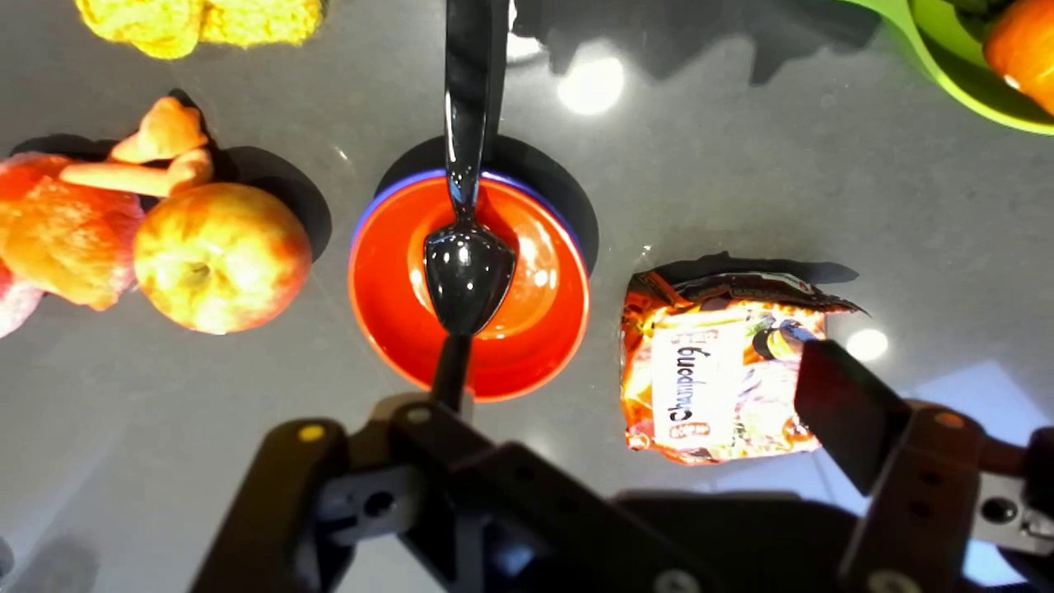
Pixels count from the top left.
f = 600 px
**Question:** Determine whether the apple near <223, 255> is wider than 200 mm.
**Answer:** No

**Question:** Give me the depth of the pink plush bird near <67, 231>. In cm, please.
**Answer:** I'd say 33.2 cm.

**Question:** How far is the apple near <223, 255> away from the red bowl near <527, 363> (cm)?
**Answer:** Roughly 17.8 cm in a straight line.

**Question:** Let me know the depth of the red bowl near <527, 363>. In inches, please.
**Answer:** Maybe 14.5 in.

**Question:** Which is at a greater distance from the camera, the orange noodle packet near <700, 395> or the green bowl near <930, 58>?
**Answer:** The orange noodle packet.

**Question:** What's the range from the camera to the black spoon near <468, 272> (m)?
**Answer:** Around 0.351 m.

